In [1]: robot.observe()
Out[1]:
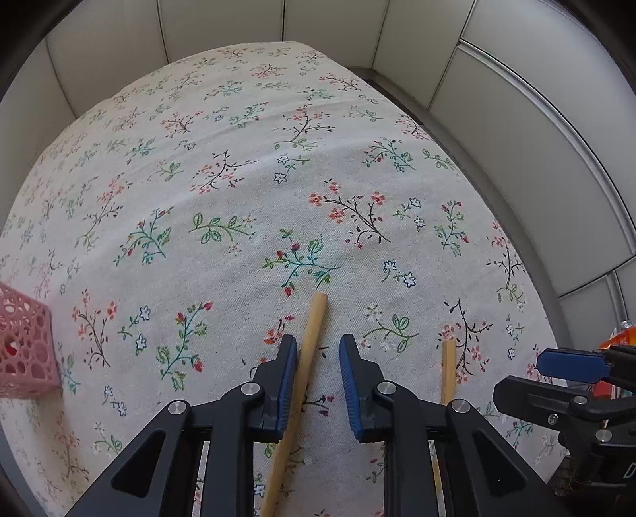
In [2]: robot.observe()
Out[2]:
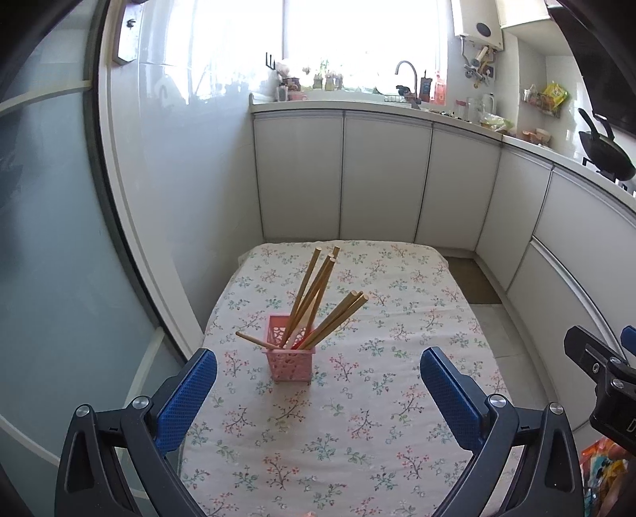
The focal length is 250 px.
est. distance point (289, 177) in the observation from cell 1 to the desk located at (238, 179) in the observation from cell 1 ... 1.5 inches
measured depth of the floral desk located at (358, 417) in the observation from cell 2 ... 13.7 inches
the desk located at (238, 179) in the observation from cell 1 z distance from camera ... 6.3 inches
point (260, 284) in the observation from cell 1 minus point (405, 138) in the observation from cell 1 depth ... -2.4 inches
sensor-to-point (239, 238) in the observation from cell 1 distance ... 5.7 inches
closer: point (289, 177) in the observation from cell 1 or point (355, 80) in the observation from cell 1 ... point (289, 177) in the observation from cell 1
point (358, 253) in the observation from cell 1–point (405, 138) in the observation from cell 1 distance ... 5.6 inches
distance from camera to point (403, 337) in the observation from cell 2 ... 18.7 inches
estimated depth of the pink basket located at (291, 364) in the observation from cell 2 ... 14.3 inches
